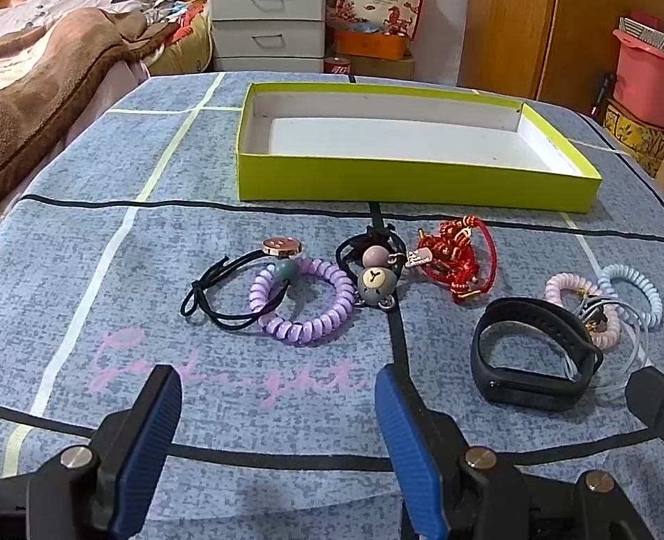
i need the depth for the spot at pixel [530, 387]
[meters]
0.17 m.

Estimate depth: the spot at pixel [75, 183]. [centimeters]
28 cm.

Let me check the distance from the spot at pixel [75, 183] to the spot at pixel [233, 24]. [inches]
48 in.

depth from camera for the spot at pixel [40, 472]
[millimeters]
61 mm.

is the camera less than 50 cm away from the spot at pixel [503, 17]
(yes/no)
No.

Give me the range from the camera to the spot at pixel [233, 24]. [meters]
1.23 m.

